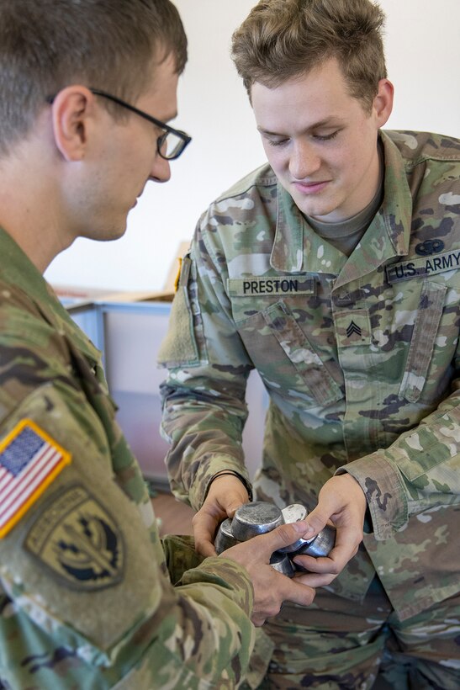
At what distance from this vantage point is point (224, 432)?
1546 millimetres

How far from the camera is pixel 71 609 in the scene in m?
0.65

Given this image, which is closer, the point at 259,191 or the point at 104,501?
the point at 104,501

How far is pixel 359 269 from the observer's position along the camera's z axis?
146 centimetres

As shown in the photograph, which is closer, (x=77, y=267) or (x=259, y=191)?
(x=259, y=191)

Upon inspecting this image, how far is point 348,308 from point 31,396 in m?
0.96

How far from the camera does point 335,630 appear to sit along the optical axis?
155 cm

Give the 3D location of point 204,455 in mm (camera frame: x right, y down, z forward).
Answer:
(-52, 226, 1459)

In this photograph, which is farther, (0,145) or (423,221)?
(423,221)

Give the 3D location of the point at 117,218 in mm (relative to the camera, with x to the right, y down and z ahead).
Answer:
(-147, -165, 932)

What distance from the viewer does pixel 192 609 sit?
792mm

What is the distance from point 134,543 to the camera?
2.29 feet

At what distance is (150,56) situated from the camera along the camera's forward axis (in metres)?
0.88

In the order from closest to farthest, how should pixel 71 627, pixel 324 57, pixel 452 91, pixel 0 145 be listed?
pixel 71 627
pixel 0 145
pixel 324 57
pixel 452 91

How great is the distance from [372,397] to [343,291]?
0.23 metres

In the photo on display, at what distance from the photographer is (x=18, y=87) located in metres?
0.81

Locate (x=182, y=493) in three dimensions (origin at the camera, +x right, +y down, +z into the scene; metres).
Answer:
(-0.10, 0.32, 1.55)

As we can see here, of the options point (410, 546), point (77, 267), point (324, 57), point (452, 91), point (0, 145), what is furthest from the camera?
point (77, 267)

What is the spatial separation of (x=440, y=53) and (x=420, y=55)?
102 millimetres

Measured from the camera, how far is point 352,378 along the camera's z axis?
1515mm

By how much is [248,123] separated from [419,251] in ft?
9.98

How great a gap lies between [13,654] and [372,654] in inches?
43.8

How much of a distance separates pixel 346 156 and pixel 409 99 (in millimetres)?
2791
